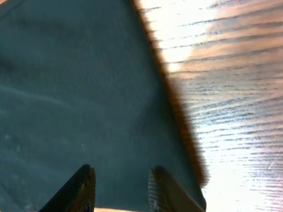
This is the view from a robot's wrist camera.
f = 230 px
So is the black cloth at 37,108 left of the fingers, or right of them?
Left!
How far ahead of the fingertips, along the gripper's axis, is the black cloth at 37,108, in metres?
0.111 m along the approach axis.
